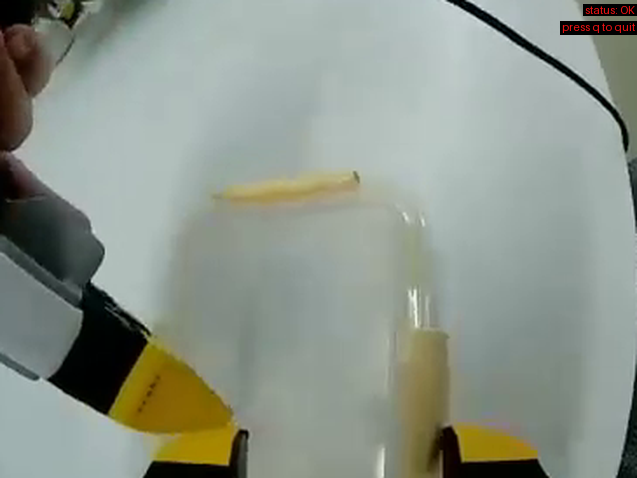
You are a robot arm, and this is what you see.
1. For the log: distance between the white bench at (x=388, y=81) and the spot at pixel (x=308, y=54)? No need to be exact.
Approx. 8 cm.
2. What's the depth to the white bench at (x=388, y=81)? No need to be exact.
Approx. 24 cm.
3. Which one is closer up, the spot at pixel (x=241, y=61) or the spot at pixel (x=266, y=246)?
The spot at pixel (x=266, y=246).
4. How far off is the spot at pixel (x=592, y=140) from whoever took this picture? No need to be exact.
Approx. 18 cm.
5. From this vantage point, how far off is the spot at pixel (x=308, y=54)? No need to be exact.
Approx. 27 cm.
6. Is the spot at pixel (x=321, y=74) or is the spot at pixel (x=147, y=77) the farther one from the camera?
The spot at pixel (x=147, y=77).
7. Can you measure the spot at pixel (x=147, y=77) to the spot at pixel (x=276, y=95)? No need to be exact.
Approx. 19 cm.
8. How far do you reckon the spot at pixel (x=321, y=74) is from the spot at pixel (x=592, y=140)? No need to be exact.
Approx. 20 cm.
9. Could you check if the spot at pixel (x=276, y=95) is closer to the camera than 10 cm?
No.
